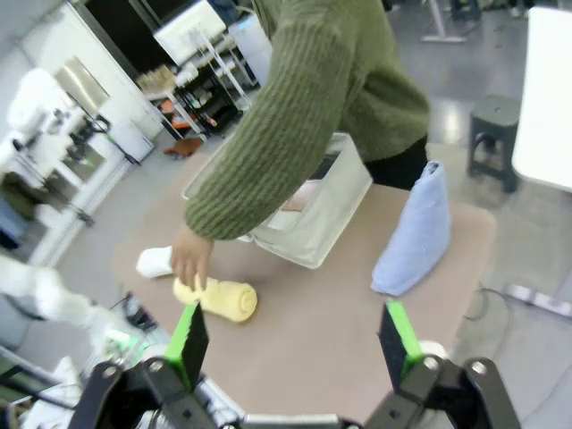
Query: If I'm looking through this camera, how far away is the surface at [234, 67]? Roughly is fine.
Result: Roughly 12 feet from the viewpoint.
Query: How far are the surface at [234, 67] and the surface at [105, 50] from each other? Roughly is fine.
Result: I'd say 7 feet.
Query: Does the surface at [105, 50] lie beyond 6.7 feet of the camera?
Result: yes
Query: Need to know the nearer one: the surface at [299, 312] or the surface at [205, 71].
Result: The surface at [299, 312] is in front.
